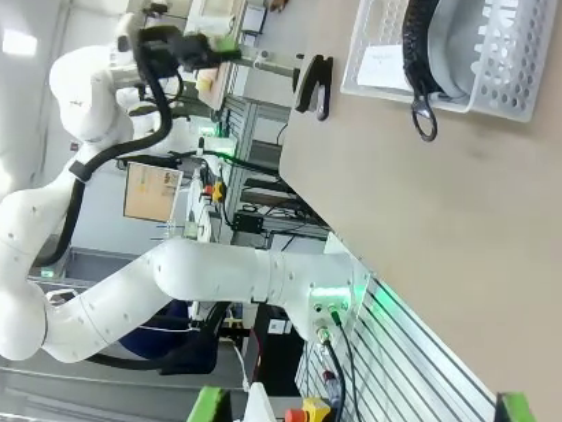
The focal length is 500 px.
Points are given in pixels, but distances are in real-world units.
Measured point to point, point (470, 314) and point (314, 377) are 737 mm apart.
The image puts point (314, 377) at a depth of 1098 mm.
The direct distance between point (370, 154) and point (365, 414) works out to 483 mm.
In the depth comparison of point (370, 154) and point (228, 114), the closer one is point (370, 154).
